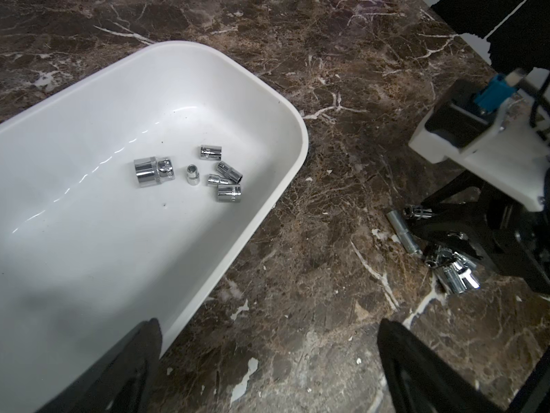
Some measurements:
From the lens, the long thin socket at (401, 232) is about 25 cm away.
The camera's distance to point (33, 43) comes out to 25 cm.
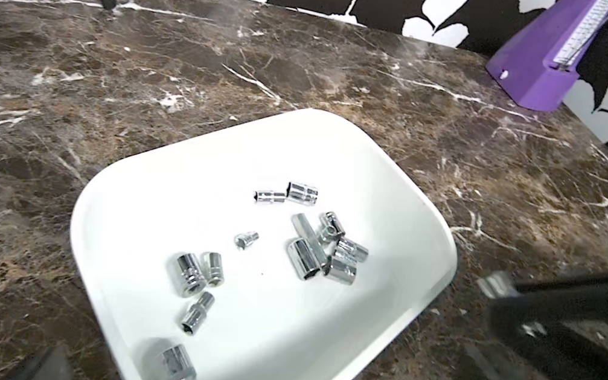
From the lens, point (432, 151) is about 51 cm away.
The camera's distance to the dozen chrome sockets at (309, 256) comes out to 32 cm.
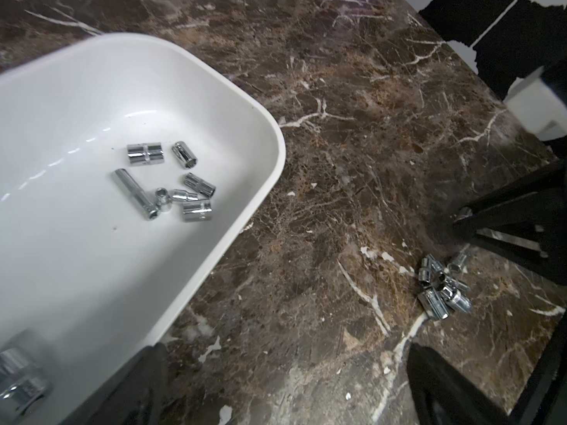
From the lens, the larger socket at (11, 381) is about 14 cm away.
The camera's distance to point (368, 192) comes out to 29 cm.
